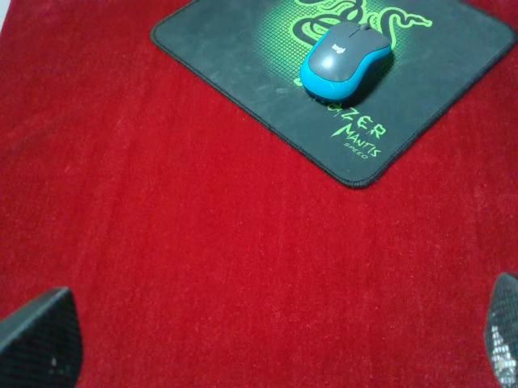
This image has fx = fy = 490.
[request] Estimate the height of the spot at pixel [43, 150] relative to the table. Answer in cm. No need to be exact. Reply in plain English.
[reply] The spot at pixel [43, 150] is 0 centimeters above the table.
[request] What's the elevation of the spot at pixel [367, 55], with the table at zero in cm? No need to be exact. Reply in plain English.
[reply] Measured up from the table, the spot at pixel [367, 55] is at 3 centimeters.
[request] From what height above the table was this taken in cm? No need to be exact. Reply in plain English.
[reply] The lens's height over the table is 34 centimeters.
